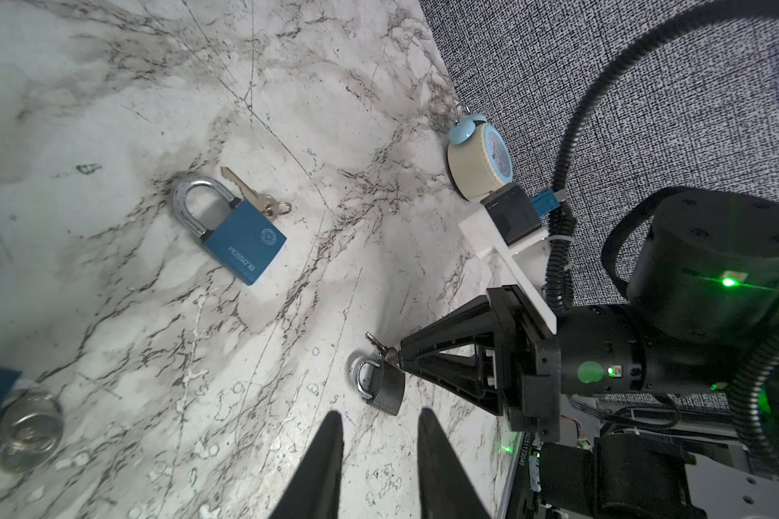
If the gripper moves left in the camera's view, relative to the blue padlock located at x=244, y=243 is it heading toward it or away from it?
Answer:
toward it
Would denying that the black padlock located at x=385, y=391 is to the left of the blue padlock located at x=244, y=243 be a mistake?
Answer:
no
